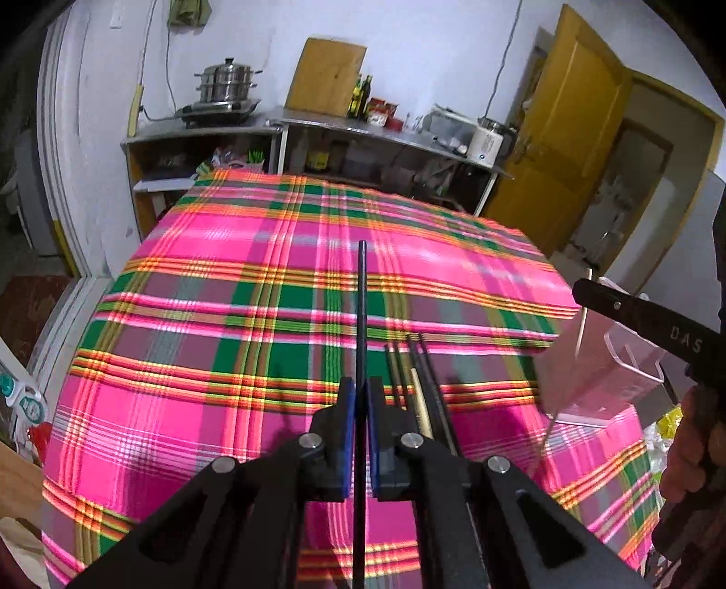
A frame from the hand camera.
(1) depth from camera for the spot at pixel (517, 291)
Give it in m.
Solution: That's 0.406m.
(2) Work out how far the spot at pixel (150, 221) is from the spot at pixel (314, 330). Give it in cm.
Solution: 141.9cm
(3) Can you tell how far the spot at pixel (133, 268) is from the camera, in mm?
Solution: Roughly 252mm.
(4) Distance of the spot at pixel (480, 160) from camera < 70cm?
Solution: no
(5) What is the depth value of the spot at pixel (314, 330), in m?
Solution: 0.259m or so.
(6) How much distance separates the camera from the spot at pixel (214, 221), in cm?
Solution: Looks like 35.1cm.
